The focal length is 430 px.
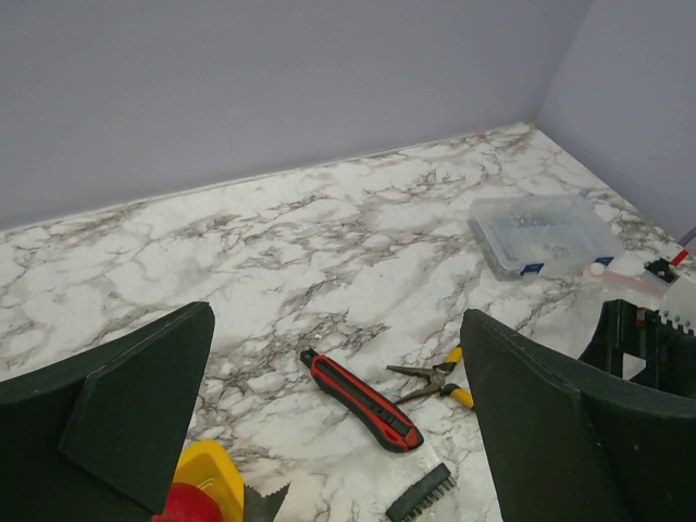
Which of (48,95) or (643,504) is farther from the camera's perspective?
(48,95)

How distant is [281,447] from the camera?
431mm

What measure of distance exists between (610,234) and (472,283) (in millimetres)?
239

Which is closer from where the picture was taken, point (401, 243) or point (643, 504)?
point (643, 504)

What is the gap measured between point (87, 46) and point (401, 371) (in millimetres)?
511

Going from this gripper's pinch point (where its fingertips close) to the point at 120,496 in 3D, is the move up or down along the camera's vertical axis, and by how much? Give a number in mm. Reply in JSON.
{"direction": "down", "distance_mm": 31}

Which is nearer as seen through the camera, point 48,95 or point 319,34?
point 48,95

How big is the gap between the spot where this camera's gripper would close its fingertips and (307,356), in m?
0.351

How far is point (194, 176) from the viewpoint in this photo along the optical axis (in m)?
0.652

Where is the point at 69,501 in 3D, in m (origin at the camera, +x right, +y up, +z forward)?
(-0.051, -0.043, 0.077)

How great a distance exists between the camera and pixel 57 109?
0.500m

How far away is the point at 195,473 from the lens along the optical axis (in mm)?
362

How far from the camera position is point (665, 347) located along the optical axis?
390mm

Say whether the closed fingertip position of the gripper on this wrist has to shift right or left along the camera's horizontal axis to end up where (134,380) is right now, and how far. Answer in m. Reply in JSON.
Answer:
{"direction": "left", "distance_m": 0.043}

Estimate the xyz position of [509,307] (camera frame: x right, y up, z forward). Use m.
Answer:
(0.218, -0.056, 0.584)

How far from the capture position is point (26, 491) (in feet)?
0.221

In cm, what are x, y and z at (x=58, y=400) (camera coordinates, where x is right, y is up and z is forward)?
(-5.0, -2.3, 7.2)

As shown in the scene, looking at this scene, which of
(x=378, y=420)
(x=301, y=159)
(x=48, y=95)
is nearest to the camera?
(x=378, y=420)

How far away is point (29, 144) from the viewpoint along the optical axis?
51.3 centimetres

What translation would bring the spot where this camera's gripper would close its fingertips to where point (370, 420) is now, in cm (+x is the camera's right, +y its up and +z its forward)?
(2.7, -14.2, 29.5)

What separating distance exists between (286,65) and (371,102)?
0.168 metres

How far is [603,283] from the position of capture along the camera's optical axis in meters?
0.636

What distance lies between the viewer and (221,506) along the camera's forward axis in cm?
36.1

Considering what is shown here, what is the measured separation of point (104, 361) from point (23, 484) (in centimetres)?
2.9

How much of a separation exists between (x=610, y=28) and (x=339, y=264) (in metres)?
0.656

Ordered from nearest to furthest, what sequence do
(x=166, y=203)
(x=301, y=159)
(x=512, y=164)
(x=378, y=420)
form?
(x=378, y=420) → (x=166, y=203) → (x=301, y=159) → (x=512, y=164)

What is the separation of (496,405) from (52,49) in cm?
56.8
